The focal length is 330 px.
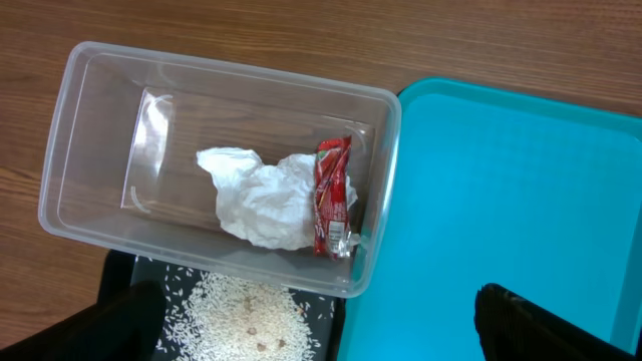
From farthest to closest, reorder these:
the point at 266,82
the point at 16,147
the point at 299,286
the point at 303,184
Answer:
the point at 16,147 → the point at 303,184 → the point at 266,82 → the point at 299,286

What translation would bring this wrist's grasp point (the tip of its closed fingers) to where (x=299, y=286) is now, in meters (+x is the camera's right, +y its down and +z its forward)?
(-0.019, 0.059, 0.190)

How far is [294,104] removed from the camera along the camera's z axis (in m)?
0.367

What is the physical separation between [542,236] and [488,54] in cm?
21.6

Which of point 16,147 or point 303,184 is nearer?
point 303,184

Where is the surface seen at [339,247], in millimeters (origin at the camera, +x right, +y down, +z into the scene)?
(18, 70, 342)

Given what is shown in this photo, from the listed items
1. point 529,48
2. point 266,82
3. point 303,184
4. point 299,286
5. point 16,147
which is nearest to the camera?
point 299,286

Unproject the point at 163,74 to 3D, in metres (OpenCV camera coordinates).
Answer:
(-0.168, -0.111, 0.342)

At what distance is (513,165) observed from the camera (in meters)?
0.368

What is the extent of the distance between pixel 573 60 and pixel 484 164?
0.157 m

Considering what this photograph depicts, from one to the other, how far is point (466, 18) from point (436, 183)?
0.643 ft

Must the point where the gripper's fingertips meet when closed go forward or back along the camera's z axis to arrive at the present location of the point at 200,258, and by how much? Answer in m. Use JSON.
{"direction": "forward", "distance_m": 0.206}

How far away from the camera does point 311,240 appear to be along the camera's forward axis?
0.344 m

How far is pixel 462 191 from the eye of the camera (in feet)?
1.218

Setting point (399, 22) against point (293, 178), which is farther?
point (399, 22)

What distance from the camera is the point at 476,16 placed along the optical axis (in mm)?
377

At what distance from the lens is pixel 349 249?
350 millimetres

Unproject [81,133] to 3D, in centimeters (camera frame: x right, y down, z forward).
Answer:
(-24.6, -4.7, 32.9)

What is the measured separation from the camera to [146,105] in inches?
15.72

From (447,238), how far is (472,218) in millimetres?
36

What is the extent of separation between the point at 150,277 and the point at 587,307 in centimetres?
50.2

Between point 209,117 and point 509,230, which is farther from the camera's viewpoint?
point 209,117

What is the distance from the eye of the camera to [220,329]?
0.384m

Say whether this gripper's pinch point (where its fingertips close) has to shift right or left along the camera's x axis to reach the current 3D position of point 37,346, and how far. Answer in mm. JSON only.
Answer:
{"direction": "left", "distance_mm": 49}

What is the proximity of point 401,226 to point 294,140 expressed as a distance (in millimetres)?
159

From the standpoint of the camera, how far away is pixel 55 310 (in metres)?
0.402

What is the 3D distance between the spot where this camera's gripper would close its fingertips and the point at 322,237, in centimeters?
24.0
